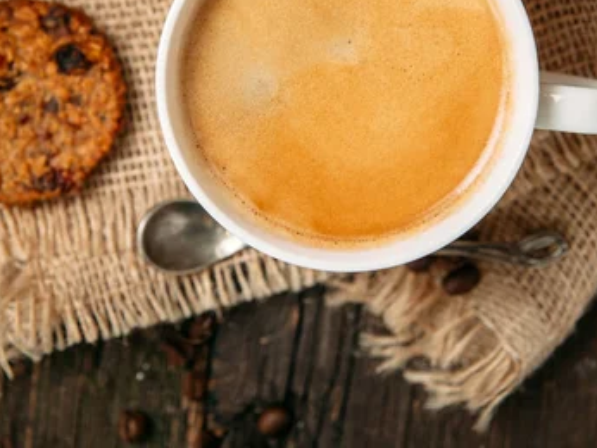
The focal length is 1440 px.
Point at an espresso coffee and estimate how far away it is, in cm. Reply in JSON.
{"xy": [345, 80], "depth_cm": 34.0}
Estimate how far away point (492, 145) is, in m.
0.343
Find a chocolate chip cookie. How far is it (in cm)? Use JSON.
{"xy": [19, 100], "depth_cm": 39.2}
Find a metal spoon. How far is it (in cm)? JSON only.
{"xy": [213, 242], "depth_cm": 40.2}
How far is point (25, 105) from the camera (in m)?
0.392
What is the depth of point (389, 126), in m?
0.341
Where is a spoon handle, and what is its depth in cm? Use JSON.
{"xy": [513, 252], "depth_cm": 40.2}
